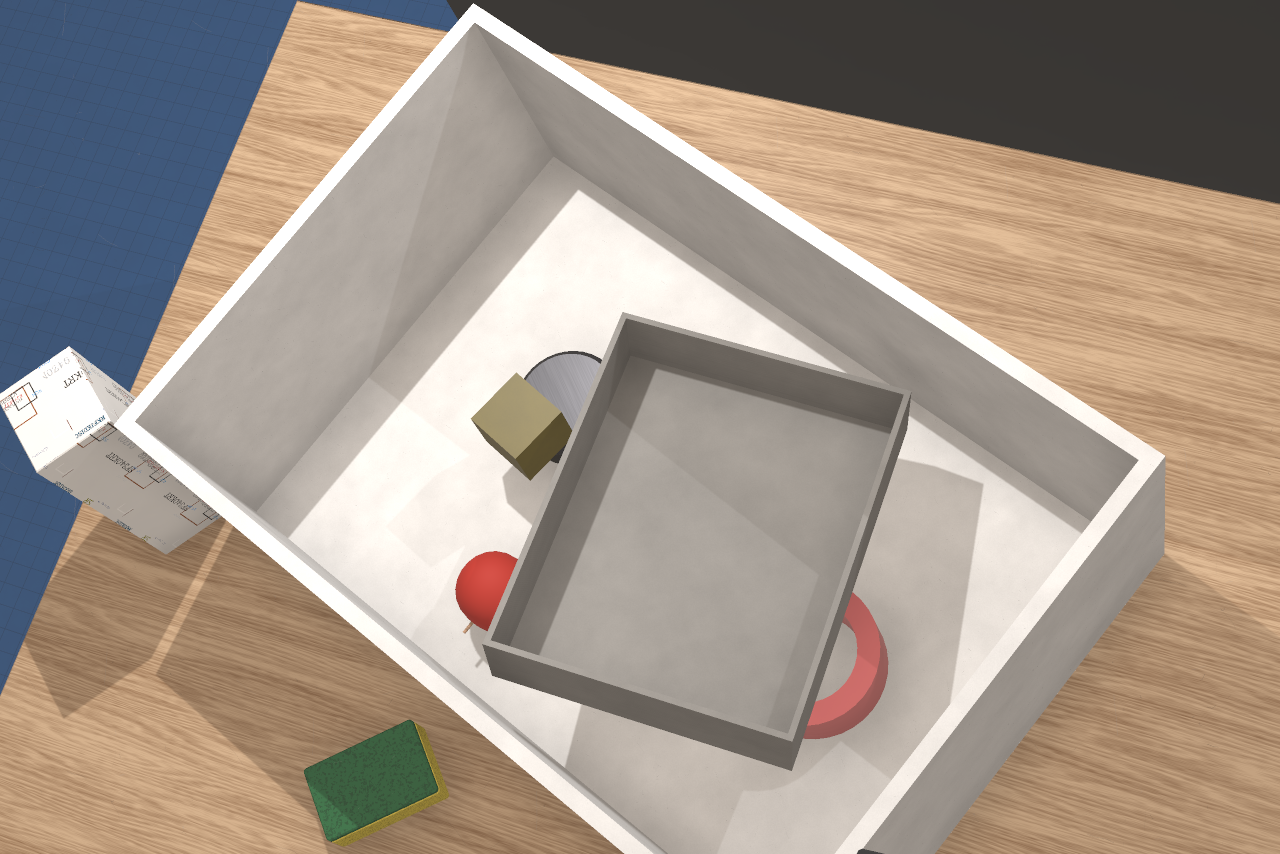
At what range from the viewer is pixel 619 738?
1.544 meters

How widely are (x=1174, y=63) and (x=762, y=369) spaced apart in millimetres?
501

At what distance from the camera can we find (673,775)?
1525 mm

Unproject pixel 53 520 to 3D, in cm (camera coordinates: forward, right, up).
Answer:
(264.3, -74.0, -11.8)

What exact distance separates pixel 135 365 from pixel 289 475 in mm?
1083

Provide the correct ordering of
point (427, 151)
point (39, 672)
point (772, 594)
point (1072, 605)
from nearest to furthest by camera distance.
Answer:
point (1072, 605) → point (772, 594) → point (427, 151) → point (39, 672)

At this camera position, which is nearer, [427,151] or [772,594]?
[772,594]

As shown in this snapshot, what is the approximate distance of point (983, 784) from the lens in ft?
4.794

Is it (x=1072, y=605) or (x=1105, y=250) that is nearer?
(x=1072, y=605)

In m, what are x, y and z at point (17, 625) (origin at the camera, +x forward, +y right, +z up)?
(2.604, -0.775, -0.247)

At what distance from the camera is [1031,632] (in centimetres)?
128.7

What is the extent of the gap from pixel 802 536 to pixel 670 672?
5.48 inches

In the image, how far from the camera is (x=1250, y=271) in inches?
61.24

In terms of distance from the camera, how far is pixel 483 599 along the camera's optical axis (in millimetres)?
1540

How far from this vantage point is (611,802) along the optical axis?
1529mm

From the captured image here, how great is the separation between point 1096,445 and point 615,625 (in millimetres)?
357

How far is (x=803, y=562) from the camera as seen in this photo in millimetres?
1481
